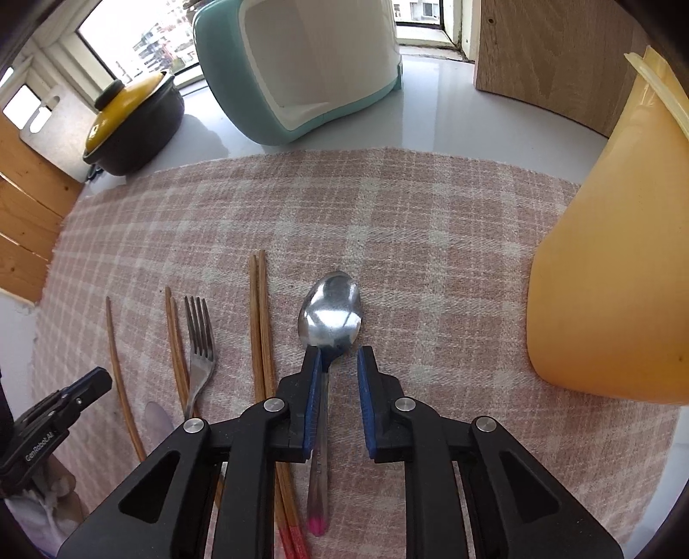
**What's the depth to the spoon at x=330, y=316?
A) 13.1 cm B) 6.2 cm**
A) 13.1 cm

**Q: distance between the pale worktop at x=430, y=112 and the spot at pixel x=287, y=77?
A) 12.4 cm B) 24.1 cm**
A) 12.4 cm

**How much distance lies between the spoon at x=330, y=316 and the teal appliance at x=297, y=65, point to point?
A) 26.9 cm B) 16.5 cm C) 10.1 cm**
B) 16.5 cm

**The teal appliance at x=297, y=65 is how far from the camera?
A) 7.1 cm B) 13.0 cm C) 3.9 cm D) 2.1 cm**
B) 13.0 cm

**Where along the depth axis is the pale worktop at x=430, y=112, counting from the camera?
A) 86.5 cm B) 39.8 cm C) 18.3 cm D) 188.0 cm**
C) 18.3 cm

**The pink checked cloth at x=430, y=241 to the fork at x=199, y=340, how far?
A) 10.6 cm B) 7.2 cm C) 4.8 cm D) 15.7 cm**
D) 15.7 cm

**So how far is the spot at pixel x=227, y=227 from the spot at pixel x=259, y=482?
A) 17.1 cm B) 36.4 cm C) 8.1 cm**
A) 17.1 cm

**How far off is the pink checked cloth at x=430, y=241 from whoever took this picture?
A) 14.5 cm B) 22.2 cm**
A) 14.5 cm

